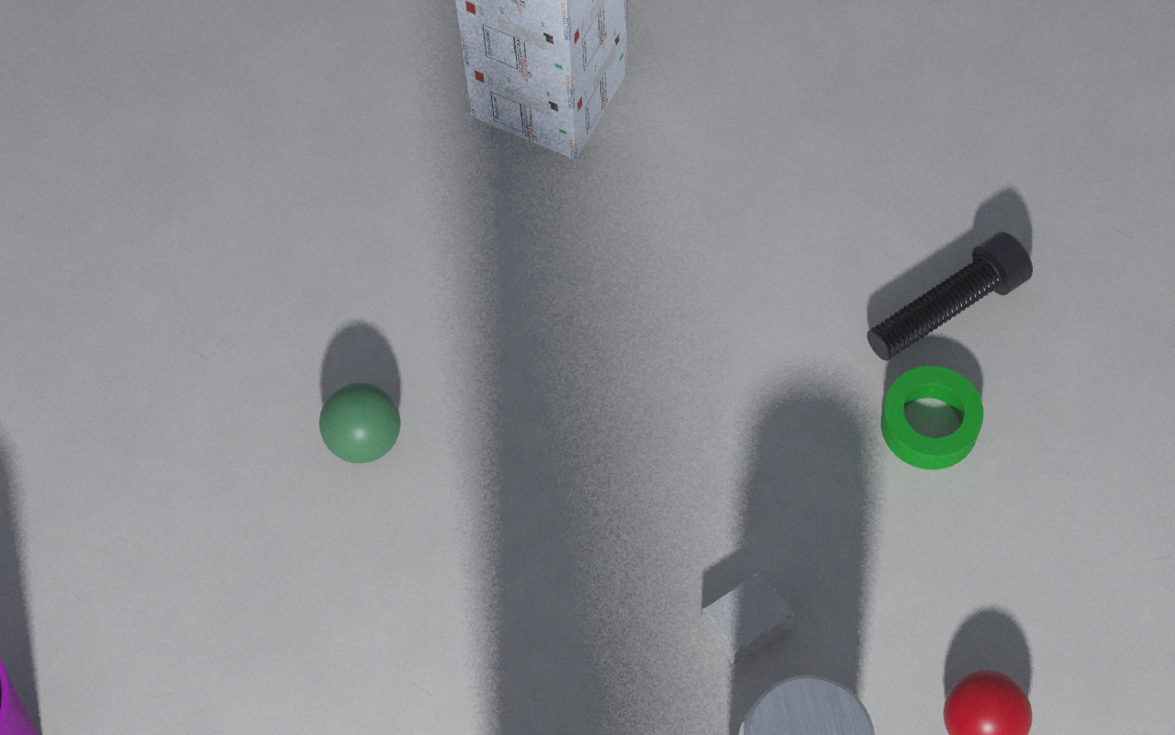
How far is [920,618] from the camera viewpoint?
102.9cm

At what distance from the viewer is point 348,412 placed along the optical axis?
1.041 m

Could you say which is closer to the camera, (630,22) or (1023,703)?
(1023,703)

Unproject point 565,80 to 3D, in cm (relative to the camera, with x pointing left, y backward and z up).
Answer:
(1.2, -108.2, 15.4)

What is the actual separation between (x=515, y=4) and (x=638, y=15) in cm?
17.1

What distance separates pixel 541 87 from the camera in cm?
110.1

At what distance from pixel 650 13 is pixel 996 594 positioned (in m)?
0.405

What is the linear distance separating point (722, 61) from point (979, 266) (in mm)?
204

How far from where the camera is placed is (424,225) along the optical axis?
1.137 meters

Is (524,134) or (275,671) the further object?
(524,134)

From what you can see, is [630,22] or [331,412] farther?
[630,22]

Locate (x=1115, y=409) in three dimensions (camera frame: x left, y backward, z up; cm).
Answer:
(-28.3, -107.7, -2.2)

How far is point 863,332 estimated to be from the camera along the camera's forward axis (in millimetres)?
1101

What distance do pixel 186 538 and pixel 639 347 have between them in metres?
0.263

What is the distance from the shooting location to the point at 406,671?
102.3 cm

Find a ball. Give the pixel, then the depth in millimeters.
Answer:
[360,423], 1040 millimeters

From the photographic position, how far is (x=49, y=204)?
1.149 meters

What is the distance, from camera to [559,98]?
110.2cm
